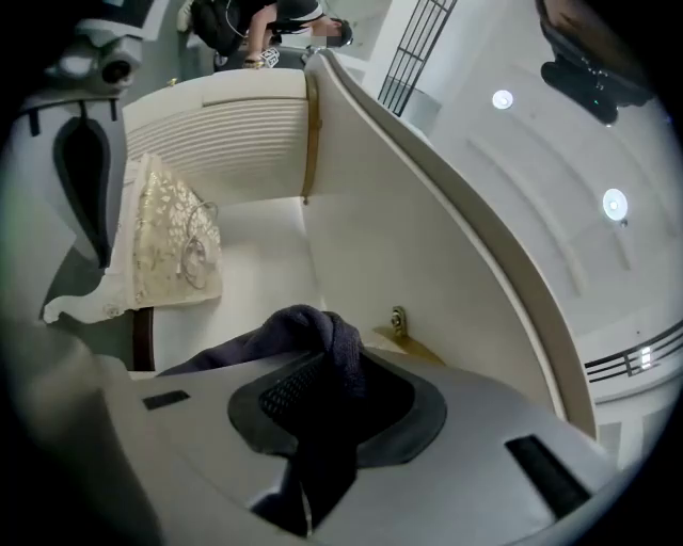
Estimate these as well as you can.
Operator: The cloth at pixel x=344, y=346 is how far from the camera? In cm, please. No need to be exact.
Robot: 10 centimetres
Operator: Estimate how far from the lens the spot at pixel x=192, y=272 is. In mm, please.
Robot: 236 millimetres
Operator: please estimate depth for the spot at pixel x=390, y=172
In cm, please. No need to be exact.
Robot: 13 centimetres
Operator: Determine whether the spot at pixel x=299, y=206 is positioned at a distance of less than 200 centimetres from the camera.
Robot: Yes
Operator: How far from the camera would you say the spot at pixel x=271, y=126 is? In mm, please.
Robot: 250 millimetres
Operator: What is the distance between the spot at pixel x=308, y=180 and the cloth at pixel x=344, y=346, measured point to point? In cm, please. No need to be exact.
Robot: 42 centimetres
